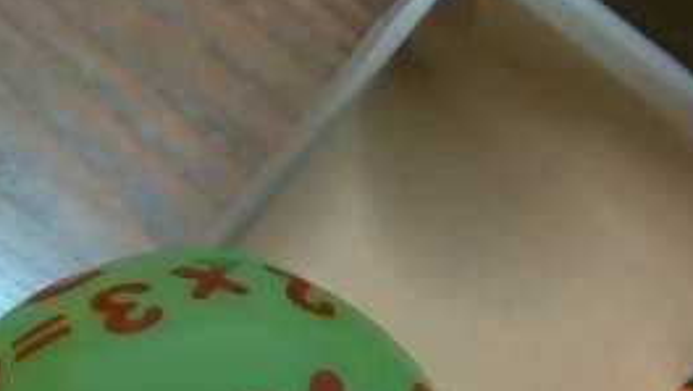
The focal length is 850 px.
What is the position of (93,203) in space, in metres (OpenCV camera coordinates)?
(-0.067, 0.002, 0.219)

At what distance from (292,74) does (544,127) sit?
62 mm

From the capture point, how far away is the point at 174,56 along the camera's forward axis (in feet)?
0.715

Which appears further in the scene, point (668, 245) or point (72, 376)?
point (668, 245)

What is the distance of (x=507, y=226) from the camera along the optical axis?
22.6 centimetres

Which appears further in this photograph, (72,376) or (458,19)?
(458,19)

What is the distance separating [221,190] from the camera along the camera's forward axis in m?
0.221

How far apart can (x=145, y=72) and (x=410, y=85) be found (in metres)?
0.066

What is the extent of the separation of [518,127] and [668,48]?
0.039 m

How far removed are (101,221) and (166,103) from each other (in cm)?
3.5

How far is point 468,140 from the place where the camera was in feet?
0.733

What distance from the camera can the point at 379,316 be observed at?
22.5 centimetres

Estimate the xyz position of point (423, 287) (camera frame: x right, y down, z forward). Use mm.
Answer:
(19, 24, 226)

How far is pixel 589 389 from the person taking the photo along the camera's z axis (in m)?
0.231

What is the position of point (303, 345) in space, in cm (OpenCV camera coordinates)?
(-0.4, 1.4, 7.9)

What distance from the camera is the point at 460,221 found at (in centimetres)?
22.5

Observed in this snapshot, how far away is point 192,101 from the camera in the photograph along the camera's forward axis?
0.718ft

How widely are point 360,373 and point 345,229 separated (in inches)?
5.62

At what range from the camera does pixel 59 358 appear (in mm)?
74

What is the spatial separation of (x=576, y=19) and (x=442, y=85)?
0.097 m

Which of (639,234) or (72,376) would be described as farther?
(639,234)
